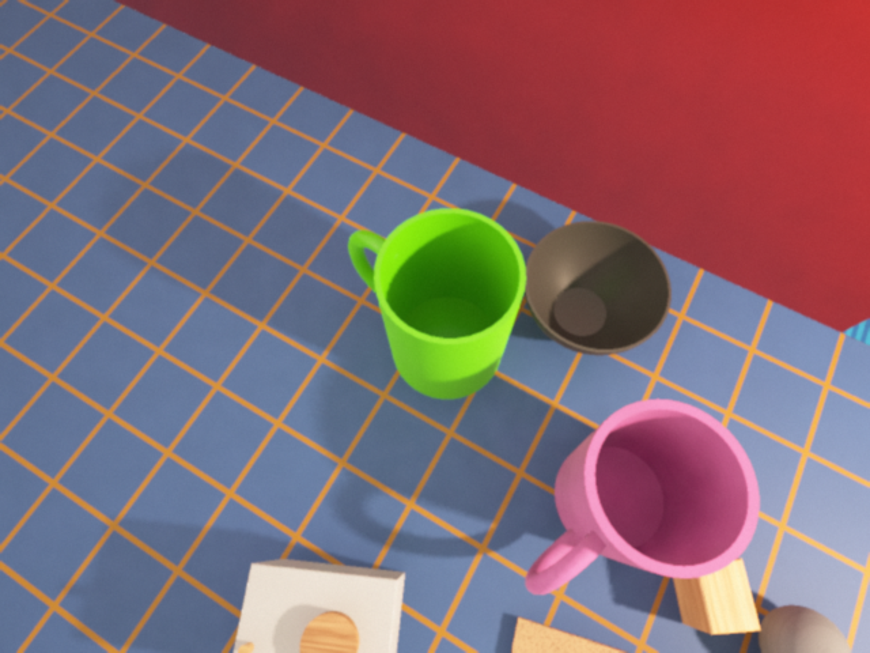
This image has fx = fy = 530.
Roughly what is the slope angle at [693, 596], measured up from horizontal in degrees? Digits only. 90
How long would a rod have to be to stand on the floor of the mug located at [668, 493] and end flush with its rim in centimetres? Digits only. 9
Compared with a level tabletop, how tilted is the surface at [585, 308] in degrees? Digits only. 0
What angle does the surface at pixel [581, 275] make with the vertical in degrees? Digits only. 43
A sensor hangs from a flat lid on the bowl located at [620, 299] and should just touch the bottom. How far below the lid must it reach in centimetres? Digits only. 5
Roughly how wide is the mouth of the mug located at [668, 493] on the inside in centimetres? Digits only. 7
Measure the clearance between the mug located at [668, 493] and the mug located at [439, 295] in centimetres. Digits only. 7
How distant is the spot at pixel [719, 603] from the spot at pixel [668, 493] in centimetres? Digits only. 6
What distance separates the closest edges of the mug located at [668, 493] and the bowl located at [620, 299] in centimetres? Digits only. 4
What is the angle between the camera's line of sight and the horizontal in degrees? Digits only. 69
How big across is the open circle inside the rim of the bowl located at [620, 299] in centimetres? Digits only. 9
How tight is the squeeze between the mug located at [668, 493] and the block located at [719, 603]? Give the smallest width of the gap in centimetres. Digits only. 1
